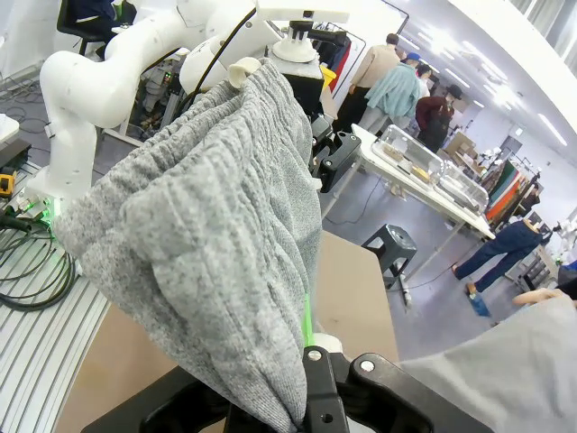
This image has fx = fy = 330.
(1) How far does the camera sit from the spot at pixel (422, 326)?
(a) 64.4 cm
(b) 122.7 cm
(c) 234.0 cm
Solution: c
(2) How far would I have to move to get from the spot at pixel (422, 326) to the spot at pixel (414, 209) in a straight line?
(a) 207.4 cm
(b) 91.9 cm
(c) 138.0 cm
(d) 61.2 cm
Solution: a
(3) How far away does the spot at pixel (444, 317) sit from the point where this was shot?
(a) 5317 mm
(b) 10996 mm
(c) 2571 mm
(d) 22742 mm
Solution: c
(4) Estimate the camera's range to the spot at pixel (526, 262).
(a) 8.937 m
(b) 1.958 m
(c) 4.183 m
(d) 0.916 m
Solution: c
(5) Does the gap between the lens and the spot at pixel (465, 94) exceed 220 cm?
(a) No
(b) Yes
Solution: b
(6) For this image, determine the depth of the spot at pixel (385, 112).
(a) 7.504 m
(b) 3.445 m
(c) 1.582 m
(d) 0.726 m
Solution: b
